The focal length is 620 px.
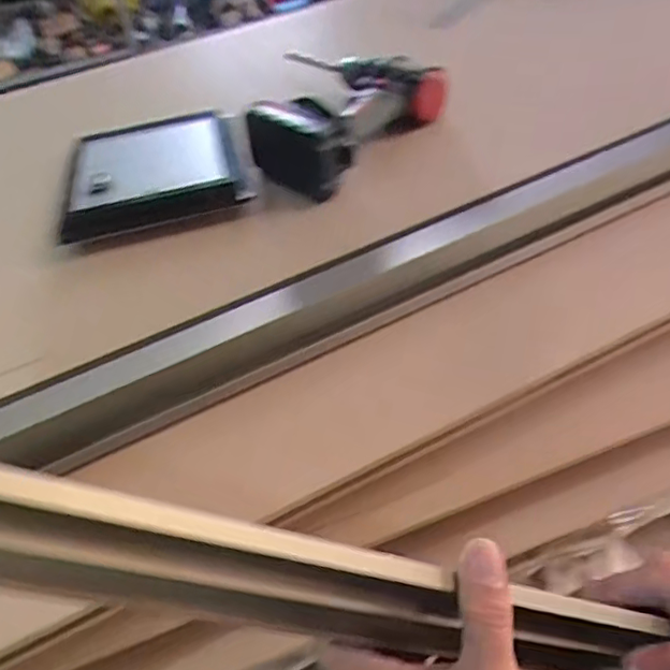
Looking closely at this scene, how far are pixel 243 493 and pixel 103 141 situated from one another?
0.499m

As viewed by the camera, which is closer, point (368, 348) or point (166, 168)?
point (368, 348)

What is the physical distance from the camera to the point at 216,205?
606 millimetres

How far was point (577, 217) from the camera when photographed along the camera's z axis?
543 mm

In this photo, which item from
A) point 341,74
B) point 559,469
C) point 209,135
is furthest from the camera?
point 341,74

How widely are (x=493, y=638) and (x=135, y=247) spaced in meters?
0.470

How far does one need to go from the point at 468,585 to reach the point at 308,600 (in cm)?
7.7

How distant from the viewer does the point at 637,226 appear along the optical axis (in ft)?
1.833

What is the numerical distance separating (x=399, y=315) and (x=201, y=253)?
0.690ft

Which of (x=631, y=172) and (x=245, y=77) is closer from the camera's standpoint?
(x=631, y=172)

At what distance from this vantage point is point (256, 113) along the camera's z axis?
61.5 cm

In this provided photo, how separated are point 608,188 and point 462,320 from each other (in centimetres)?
18.3

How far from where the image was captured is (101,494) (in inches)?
9.24

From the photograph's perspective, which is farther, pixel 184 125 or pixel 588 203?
pixel 184 125

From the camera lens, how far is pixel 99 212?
0.604m

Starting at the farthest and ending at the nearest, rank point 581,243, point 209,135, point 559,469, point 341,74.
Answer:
point 341,74
point 209,135
point 581,243
point 559,469

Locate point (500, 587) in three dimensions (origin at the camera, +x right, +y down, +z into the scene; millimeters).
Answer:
(80, 122, 297)

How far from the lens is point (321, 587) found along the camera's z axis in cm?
29.1

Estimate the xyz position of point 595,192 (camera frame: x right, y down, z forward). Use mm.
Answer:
(232, -127, 550)

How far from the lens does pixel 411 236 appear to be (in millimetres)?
548

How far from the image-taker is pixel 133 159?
697 millimetres

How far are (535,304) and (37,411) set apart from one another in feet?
1.400

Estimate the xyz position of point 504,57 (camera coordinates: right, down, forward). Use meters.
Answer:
(0.116, -0.191, 0.424)
